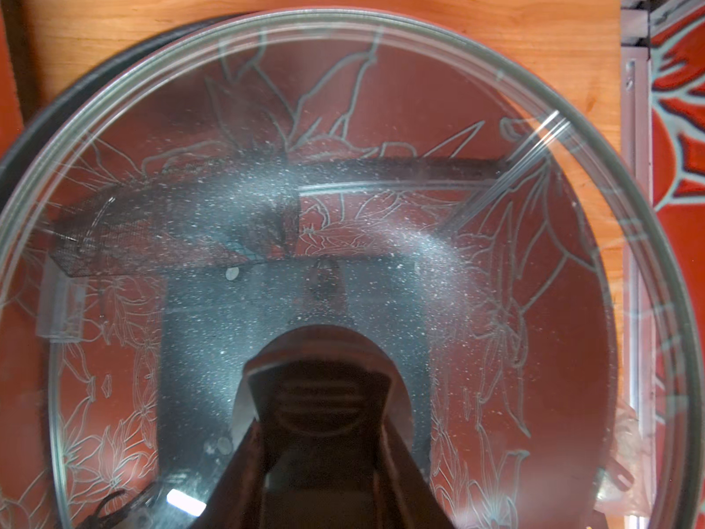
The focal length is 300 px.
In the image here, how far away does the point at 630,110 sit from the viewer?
0.307 metres

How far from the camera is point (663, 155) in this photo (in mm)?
318

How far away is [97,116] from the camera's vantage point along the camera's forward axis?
0.409 ft

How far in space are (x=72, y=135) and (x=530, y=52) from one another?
313 mm

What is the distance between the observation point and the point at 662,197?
321mm

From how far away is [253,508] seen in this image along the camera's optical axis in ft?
0.235

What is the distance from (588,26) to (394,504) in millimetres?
343

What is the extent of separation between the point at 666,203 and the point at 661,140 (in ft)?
0.189

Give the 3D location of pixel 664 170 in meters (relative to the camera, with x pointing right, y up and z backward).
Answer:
(0.300, 0.085, -0.319)

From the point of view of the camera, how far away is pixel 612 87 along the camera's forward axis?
25.9cm

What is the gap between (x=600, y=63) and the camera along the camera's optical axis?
0.256 meters

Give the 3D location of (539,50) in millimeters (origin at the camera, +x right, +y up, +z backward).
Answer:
(146, 158, -247)

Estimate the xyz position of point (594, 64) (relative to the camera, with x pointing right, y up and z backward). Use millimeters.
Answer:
(192, 150, -256)

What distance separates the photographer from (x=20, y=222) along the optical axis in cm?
12.1

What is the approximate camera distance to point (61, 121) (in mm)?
122
